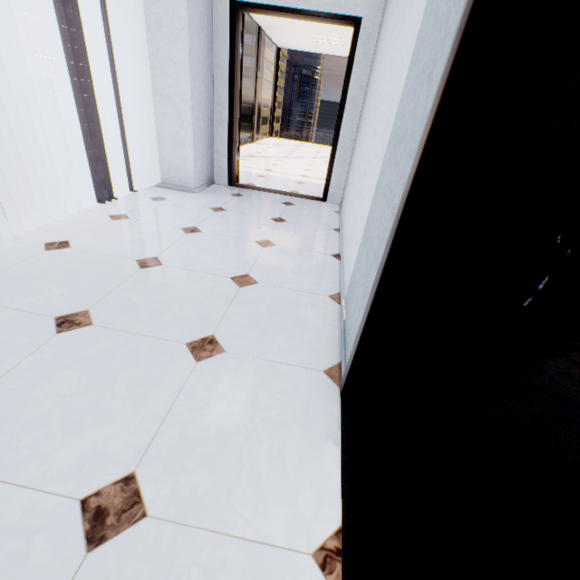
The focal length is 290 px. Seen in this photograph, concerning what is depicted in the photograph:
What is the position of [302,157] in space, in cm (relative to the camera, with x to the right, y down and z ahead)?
(35, -384, 839)

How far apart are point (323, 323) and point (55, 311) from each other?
61.4 inches

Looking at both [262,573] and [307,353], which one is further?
[307,353]

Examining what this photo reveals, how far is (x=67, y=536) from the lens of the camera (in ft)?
2.79

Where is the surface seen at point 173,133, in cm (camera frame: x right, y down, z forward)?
(-145, -195, 361)

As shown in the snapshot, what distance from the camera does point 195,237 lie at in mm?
2729

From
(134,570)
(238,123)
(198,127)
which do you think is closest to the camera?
(134,570)

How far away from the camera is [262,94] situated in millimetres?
61406

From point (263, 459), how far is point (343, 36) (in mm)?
10455

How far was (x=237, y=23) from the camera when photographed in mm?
3576

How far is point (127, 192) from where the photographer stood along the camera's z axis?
3604 mm

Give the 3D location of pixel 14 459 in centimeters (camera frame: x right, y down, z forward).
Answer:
(-95, 58, 100)

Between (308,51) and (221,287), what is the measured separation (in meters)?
12.4

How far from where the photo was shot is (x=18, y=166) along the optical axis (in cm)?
7731

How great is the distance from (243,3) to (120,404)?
4437 mm

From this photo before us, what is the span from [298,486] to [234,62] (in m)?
4.56

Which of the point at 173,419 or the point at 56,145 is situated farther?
the point at 56,145

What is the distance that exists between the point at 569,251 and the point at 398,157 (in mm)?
1056

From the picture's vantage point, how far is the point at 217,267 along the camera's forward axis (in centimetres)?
230

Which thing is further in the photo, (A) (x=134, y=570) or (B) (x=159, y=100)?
(B) (x=159, y=100)

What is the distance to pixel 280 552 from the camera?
2.89ft

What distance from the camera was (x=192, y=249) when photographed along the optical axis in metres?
2.52

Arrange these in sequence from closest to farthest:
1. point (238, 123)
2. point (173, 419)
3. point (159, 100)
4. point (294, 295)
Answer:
point (173, 419)
point (294, 295)
point (159, 100)
point (238, 123)
